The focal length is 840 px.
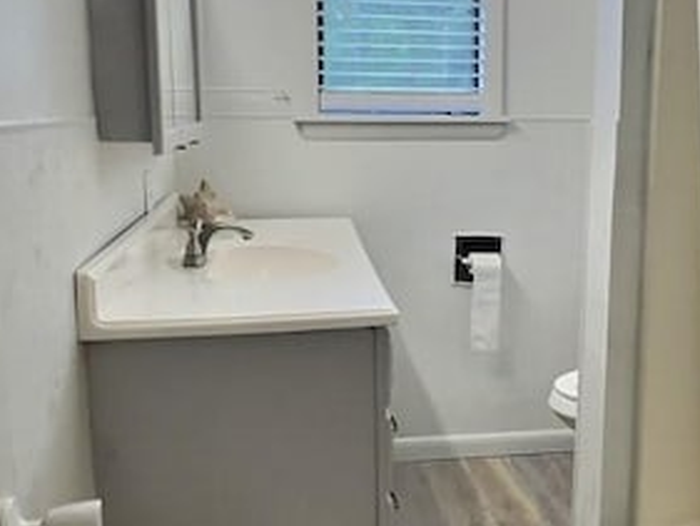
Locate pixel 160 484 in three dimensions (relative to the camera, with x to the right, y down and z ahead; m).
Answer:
(-0.33, 0.40, 1.60)

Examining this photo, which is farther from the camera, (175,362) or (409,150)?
(409,150)

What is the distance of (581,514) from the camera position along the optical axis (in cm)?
185

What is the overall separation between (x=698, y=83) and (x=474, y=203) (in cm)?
134

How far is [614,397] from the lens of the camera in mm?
1684

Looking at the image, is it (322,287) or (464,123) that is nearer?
(322,287)

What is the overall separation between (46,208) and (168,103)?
0.58m

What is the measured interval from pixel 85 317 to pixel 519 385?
1.88 m

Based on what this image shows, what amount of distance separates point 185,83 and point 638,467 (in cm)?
146

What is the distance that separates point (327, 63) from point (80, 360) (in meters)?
1.57

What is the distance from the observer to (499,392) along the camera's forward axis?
299 cm

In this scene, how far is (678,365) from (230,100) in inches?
66.8

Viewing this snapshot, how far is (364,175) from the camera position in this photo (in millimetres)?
2828

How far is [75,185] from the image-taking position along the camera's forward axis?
4.90ft

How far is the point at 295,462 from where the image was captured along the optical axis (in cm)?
161

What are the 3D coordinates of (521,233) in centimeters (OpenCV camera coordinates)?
(61, -11, 290)

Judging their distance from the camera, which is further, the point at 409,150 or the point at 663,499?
the point at 409,150

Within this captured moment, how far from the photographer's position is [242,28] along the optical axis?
2.73 metres

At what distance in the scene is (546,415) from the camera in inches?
119

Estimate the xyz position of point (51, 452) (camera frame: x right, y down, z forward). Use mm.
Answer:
(-424, 274, 1300)

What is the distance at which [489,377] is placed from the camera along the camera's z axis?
2.98m
